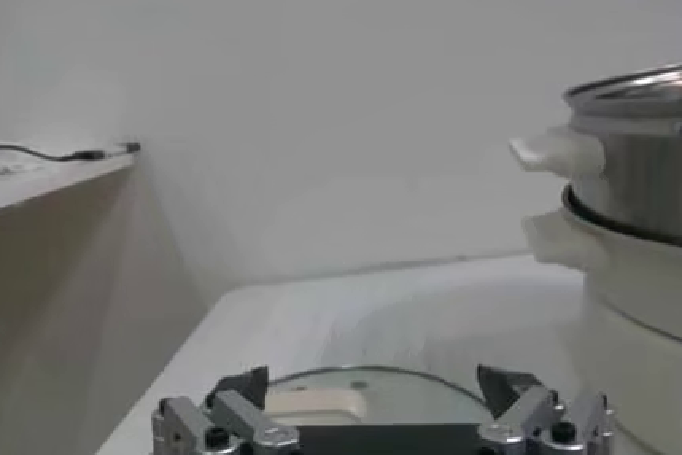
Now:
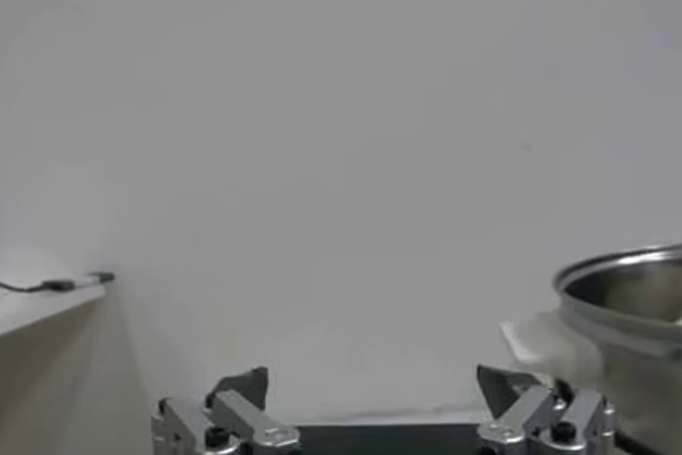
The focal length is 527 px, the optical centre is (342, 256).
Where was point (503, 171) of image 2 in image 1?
[527, 10]
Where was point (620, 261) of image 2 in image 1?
[635, 82]
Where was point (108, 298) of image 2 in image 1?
[137, 169]
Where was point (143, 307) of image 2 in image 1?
[172, 177]
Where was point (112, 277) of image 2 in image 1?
[138, 147]
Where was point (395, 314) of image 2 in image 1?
[416, 170]
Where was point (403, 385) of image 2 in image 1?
[426, 241]
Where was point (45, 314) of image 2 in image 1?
[79, 178]
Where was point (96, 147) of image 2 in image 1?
[107, 15]
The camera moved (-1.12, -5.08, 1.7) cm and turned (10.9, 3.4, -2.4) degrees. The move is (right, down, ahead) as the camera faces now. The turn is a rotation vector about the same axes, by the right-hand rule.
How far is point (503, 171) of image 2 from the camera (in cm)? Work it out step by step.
Same point in image 1: (527, 10)
Lens distortion: small
With the camera's turn undone = (527, 10) rotated by (-10.9, -3.4, 2.4) degrees = (489, 133)
Disparity in y = 133 − 171 = -38 px
Pixels from centre = 133 − 256 = -123 px
Depth = (focal length × move down − pixels from centre × move ahead) ÷ disparity = (527 × (-5.08) − (-123) × 1.7) ÷ (-38) = (-2677.16 − (-209.1)) ÷ (-38) = -2468.06 ÷ (-38) = 64.9 cm
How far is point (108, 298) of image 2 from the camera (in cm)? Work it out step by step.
Same point in image 1: (137, 169)
Lens distortion: small
With the camera's turn undone = (137, 169) rotated by (-10.9, -3.4, 2.4) degrees = (105, 260)
Disparity in y = 260 − 298 = -38 px
Pixels from centre = 260 − 256 = 4 px
Depth = (focal length × move down − pixels from centre × move ahead) ÷ disparity = (527 × (-5.08) − 4 × 1.7) ÷ (-38) = (-2677.16 − 6.8) ÷ (-38) = -2683.96 ÷ (-38) = 70.6 cm
